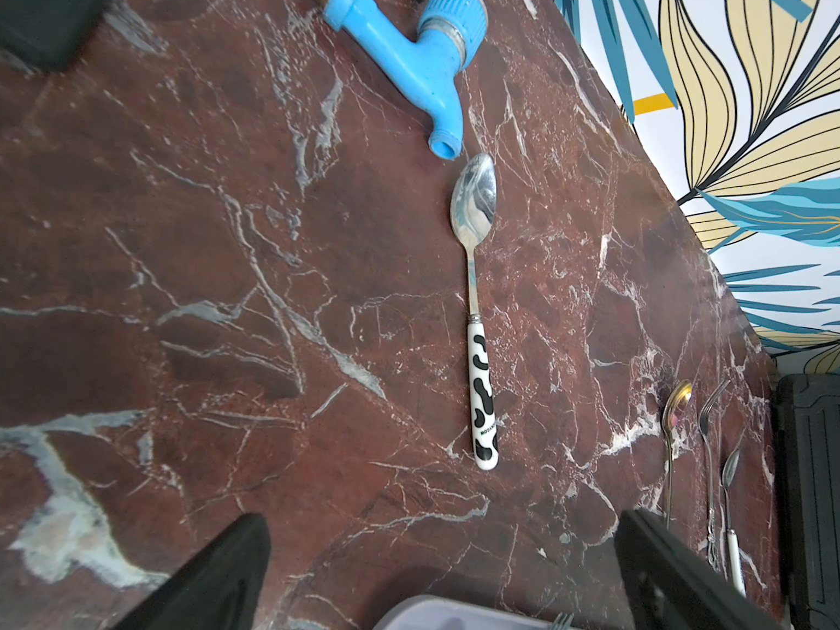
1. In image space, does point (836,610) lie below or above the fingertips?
below
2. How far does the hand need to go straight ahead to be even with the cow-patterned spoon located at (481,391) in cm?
11.7 centimetres
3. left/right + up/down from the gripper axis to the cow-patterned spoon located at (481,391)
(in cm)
right: 2.4 centimetres, down: 4.9 centimetres
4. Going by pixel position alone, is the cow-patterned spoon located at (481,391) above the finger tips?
yes
